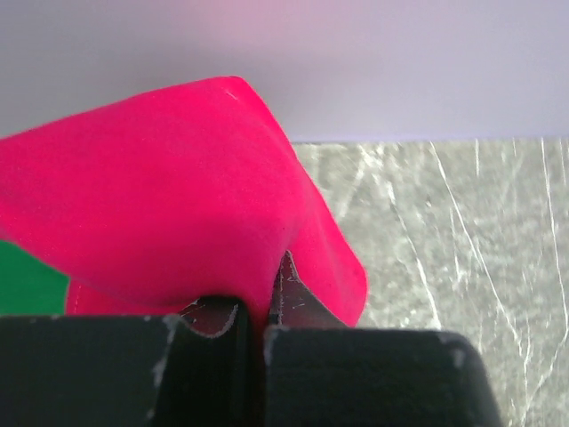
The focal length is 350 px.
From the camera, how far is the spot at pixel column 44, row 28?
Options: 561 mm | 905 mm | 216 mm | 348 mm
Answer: 216 mm
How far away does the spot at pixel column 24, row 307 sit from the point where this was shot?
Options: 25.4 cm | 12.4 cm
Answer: 25.4 cm
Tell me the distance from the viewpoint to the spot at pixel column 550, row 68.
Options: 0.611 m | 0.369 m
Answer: 0.369 m
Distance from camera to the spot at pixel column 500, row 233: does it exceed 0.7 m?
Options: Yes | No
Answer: No
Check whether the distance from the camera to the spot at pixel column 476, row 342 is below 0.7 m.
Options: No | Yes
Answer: Yes
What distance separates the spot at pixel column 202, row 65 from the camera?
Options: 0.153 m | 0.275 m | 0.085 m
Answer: 0.275 m
